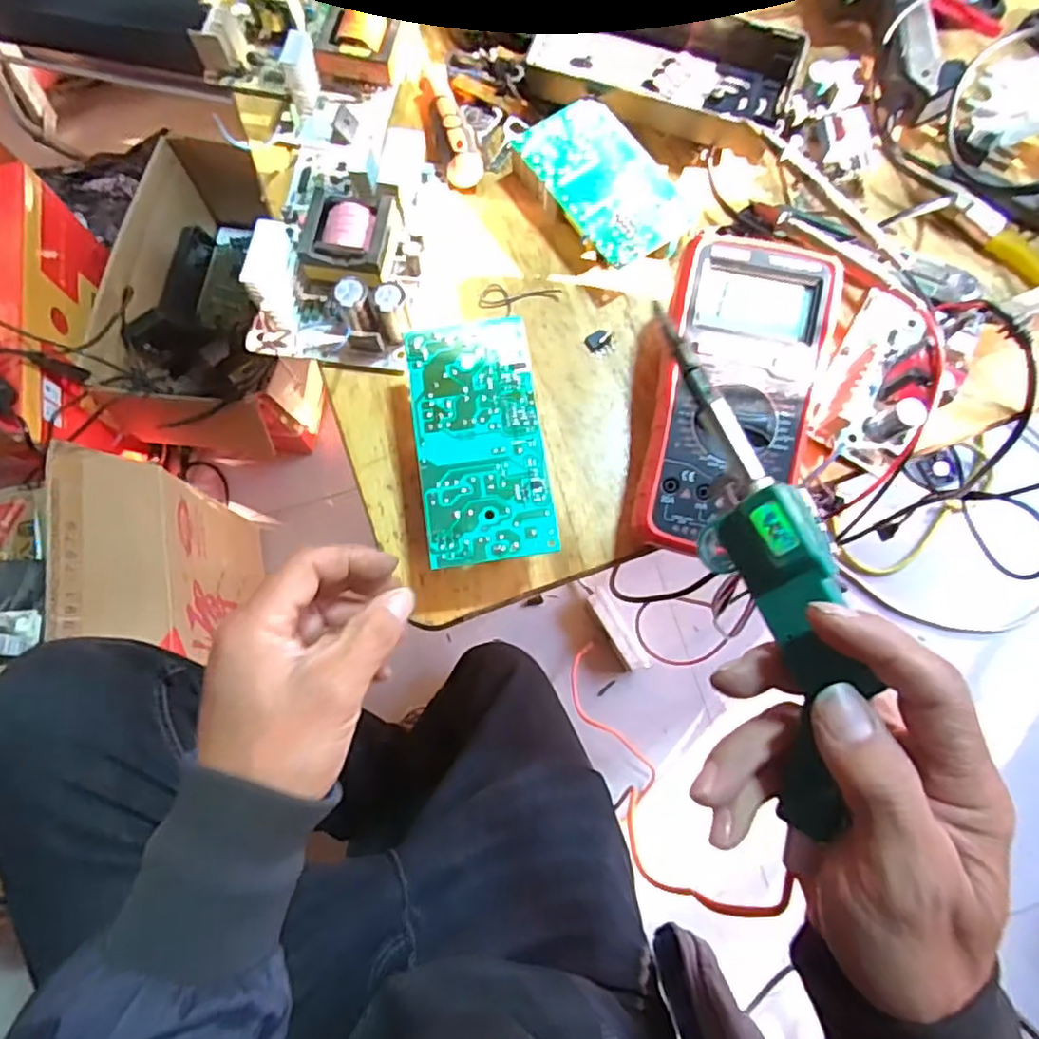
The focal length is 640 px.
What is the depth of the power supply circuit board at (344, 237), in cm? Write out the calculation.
Opposite edges: (322, 104), (323, 364)
Physical span across the view ≈ 17.2 cm
Apparent span = √((323 − 322)² + (364 − 104)²) = 260 px
Depth = focal length × physical span / apparent span = 640 × 17.2 / 260 = 42.3 cm
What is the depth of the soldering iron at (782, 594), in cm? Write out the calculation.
Opposite edges: (660, 308), (793, 829)
Physical span across the view ≈ 21.3 cm
Apparent span = √((793 − 660)² + (829 − 308)²) = 538 px
Depth = focal length × physical span / apparent span = 640 × 21.3 / 538 = 25.3 cm
